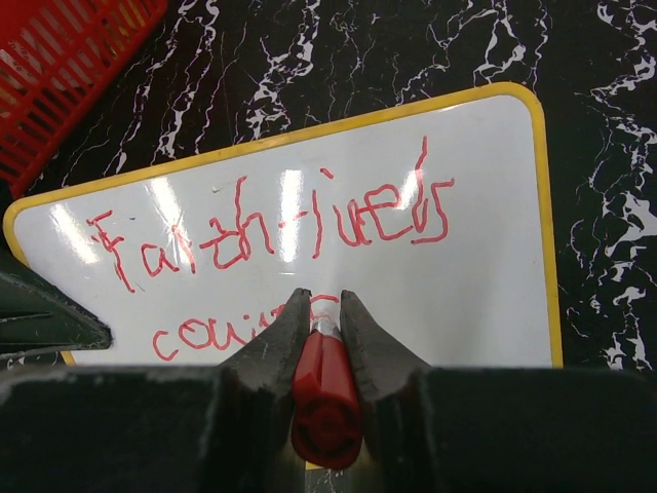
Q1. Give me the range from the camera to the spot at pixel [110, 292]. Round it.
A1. 24 centimetres

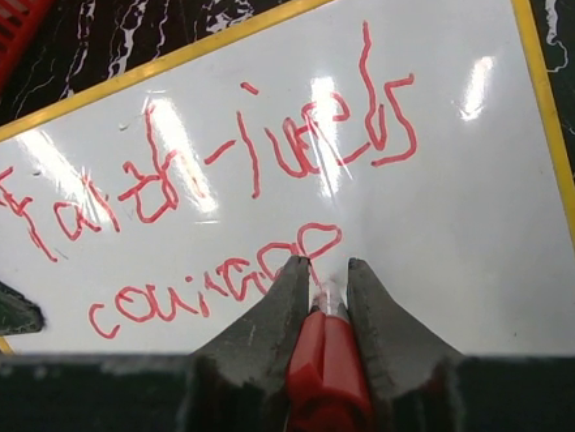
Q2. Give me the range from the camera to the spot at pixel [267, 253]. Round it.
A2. 24 centimetres

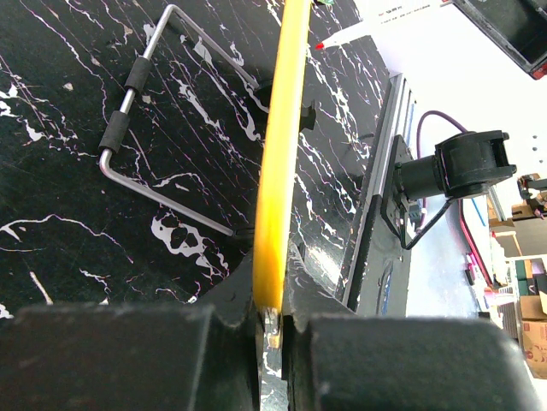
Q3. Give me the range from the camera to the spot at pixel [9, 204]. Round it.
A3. 16 centimetres

